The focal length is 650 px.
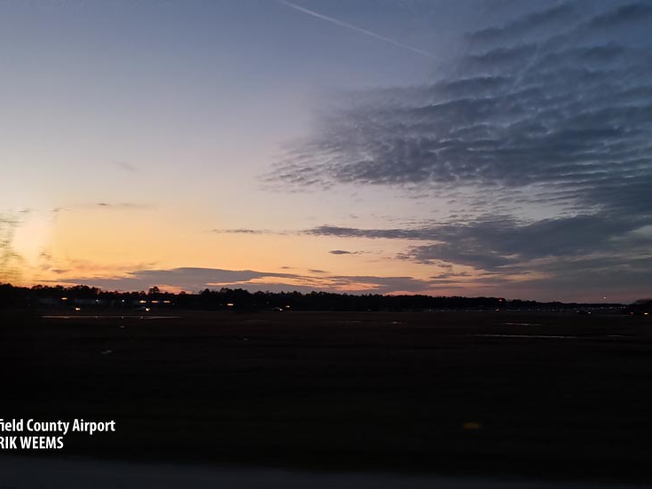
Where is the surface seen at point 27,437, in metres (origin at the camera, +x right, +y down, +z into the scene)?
(-4.12, 2.68, 9.19)

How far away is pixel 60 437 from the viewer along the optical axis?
9.36 meters

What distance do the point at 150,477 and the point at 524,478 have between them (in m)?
4.24

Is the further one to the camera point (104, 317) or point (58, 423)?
point (104, 317)

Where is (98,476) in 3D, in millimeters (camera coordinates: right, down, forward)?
(-2547, 2596, 7396)

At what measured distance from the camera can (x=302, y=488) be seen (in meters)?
6.90

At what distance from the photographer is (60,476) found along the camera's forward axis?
290 inches

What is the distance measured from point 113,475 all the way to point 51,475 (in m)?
0.66

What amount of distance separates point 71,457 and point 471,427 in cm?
590

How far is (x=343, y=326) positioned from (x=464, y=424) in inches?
1654

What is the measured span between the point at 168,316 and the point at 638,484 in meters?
75.4

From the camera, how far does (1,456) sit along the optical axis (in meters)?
8.21

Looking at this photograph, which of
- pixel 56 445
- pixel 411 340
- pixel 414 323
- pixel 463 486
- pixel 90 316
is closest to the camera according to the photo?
pixel 463 486

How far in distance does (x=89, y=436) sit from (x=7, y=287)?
686cm

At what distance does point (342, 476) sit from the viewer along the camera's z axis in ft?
24.4

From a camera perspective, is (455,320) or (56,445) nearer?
(56,445)

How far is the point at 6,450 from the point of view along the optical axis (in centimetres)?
850

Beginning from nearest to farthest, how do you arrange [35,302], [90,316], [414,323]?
[35,302] < [414,323] < [90,316]

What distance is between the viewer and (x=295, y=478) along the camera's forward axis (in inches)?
288

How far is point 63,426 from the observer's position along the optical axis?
1008 centimetres

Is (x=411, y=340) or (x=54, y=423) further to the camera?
(x=411, y=340)

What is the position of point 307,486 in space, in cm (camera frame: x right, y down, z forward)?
(-20, 260, 698)

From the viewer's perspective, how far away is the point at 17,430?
959 centimetres
